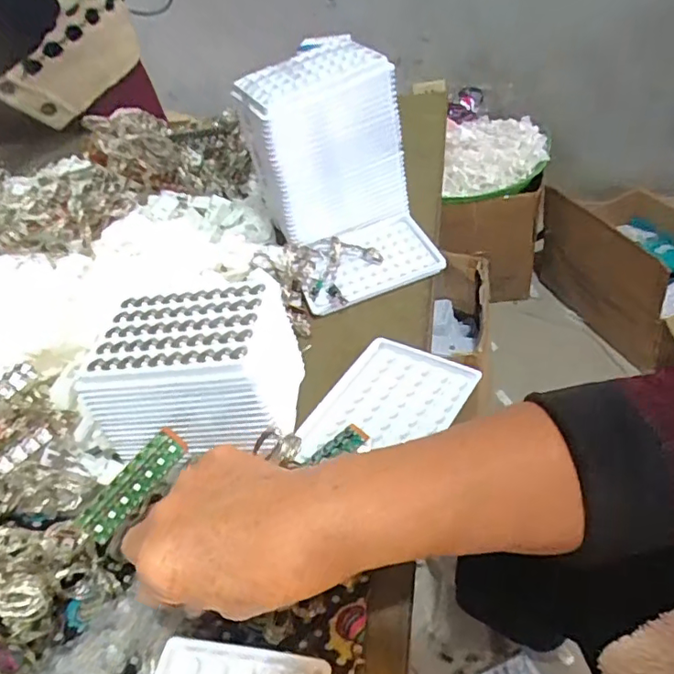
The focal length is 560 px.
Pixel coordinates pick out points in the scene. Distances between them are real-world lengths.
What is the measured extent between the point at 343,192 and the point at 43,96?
0.652 meters

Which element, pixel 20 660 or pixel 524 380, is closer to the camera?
pixel 20 660

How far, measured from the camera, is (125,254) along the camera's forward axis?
522 millimetres

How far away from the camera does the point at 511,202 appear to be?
50.10 inches

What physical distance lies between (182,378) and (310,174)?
246mm

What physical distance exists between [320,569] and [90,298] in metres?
0.350

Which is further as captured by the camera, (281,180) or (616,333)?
(616,333)

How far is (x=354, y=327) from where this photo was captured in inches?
19.70

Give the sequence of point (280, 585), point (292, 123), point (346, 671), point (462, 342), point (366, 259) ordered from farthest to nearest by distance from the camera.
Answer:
1. point (462, 342)
2. point (366, 259)
3. point (292, 123)
4. point (346, 671)
5. point (280, 585)

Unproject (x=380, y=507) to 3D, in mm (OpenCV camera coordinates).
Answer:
(19, 76, 253)

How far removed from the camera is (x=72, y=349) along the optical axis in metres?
0.452

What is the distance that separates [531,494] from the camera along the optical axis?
0.267 meters

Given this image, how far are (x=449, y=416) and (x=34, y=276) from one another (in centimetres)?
38.2

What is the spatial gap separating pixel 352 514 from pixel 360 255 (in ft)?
1.099

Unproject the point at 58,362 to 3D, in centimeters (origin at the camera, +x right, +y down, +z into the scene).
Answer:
(-22.3, 2.0, 45.1)

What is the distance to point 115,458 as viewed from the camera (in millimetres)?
422

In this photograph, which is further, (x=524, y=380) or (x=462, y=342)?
(x=524, y=380)

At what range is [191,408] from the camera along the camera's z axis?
0.383 metres

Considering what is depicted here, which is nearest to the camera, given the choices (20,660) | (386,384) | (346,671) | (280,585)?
(280,585)

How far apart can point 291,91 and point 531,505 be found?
0.389 metres

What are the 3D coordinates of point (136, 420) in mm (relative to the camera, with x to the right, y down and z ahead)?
(-140, 59, 395)

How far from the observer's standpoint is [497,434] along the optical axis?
0.283 metres

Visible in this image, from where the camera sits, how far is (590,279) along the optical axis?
1280 millimetres
